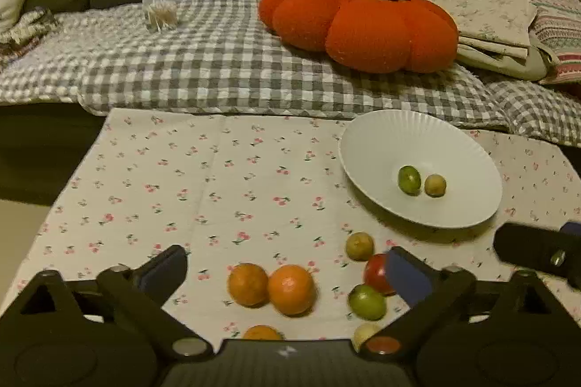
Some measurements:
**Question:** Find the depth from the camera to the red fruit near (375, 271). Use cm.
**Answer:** about 27.5 cm

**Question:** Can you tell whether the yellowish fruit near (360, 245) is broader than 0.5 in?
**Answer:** yes

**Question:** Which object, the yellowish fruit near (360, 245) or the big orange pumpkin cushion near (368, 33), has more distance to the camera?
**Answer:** the big orange pumpkin cushion

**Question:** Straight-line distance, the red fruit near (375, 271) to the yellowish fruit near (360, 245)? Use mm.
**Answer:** about 33 mm

